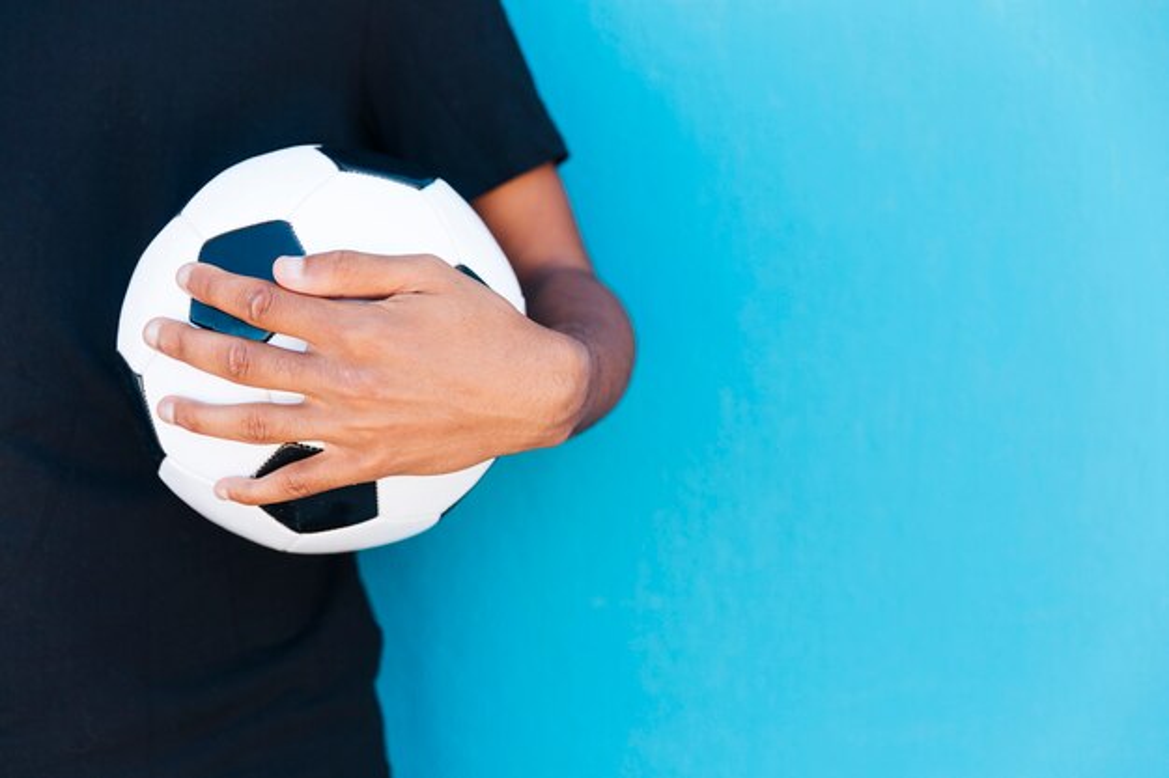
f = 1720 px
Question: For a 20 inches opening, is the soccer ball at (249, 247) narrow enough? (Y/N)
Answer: Y.

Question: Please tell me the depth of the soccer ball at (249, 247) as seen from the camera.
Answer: 35.8 inches.

